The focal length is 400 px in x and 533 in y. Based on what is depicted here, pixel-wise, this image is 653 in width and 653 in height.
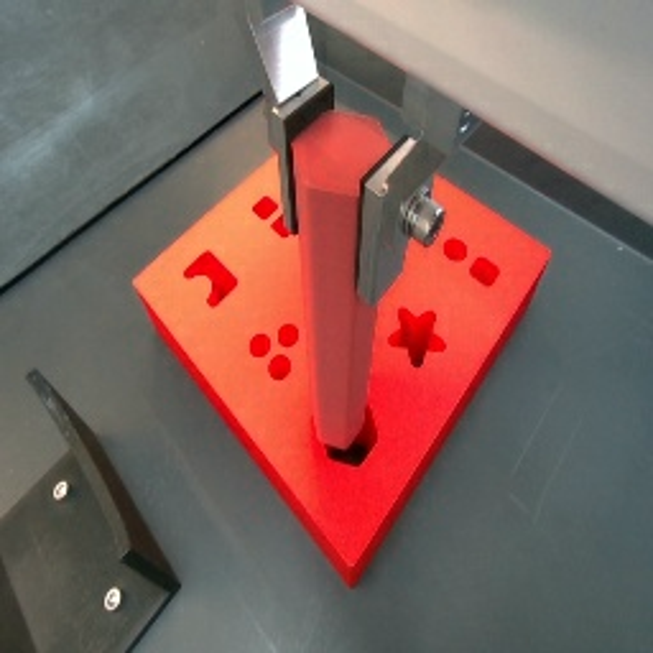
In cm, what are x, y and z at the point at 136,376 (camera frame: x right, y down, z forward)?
(-15.0, 3.1, 32.5)

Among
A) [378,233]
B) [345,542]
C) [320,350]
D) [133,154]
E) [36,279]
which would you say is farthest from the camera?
[133,154]

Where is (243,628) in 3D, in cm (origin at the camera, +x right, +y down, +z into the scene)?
(-4.6, 13.8, 24.1)

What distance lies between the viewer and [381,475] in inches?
8.98

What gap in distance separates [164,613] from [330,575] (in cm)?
10.5

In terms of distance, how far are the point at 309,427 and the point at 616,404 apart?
22.9 centimetres

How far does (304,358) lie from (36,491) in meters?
0.204

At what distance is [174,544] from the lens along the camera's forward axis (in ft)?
0.869

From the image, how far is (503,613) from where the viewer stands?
0.774 ft

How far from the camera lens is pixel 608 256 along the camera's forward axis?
353 millimetres

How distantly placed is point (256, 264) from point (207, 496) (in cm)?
13.2

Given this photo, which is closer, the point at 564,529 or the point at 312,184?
the point at 312,184

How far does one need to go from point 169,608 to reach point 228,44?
453 millimetres

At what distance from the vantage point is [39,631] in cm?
24.0

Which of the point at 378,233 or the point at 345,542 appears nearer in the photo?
the point at 378,233

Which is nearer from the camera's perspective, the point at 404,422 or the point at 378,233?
the point at 378,233

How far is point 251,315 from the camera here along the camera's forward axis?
0.285 m

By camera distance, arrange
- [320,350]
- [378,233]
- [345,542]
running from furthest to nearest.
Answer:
[345,542] → [320,350] → [378,233]

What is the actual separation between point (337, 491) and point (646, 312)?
288 mm

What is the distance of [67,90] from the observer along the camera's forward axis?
1.320ft

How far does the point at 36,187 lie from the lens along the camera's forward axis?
0.388m

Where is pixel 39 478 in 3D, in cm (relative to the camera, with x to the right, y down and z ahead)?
(-20.6, 8.4, 29.0)

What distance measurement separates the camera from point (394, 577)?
248 mm
